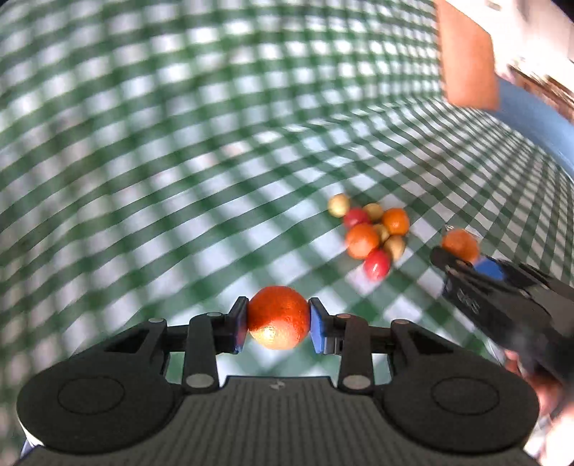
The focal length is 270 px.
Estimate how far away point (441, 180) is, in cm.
37.5
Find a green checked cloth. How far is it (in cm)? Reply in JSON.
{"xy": [178, 146], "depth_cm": 37.2}
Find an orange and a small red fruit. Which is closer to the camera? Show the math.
Orange: at (278, 313), depth ≈ 12.7 cm
Small red fruit: at (377, 262), depth ≈ 25.5 cm
Depths: 12.7 < 25.5
Answer: orange
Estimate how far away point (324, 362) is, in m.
0.205
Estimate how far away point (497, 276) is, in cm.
17.4
